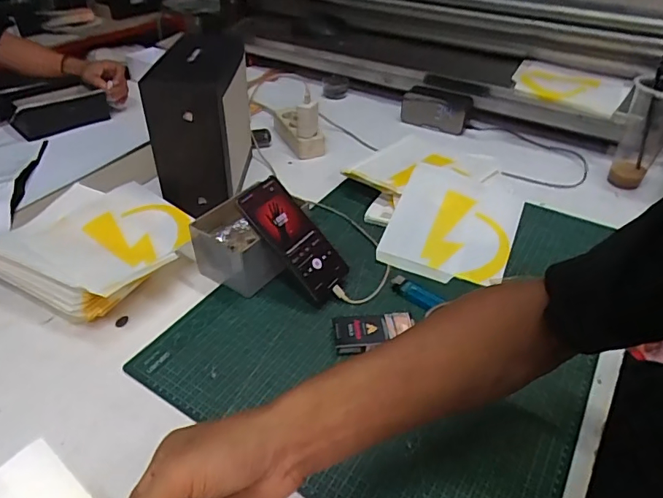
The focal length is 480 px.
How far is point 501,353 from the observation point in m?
0.38

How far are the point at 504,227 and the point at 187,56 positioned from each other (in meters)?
0.54

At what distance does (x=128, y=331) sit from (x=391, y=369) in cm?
37.5

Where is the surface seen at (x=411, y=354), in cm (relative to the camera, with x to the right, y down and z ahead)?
(5.9, 7.9, 36.0)

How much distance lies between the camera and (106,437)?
478mm

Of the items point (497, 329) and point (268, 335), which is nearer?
point (497, 329)

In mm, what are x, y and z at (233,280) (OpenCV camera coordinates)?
(-133, 42, 641)

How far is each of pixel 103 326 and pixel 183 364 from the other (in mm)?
129

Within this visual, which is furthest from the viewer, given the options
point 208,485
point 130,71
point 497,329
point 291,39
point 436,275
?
point 130,71

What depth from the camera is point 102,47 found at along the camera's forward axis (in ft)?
6.35

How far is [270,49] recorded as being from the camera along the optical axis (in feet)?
4.47

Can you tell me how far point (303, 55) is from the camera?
4.246 feet

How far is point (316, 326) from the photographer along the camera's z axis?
1.935 feet

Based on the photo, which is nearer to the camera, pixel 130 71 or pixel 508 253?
pixel 508 253

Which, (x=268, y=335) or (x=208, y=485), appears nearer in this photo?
(x=208, y=485)

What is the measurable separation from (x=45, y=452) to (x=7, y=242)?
16.10 inches

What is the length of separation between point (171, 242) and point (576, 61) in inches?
36.29

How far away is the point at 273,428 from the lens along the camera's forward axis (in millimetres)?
299

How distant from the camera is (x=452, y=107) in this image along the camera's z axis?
1027 millimetres

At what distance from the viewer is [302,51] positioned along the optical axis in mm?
1284

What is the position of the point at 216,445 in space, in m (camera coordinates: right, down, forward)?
(-0.070, 0.119, 0.287)

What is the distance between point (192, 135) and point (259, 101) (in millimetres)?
426

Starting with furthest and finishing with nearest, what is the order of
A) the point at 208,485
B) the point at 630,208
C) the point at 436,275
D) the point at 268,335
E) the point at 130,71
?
the point at 130,71 > the point at 630,208 > the point at 436,275 > the point at 268,335 > the point at 208,485
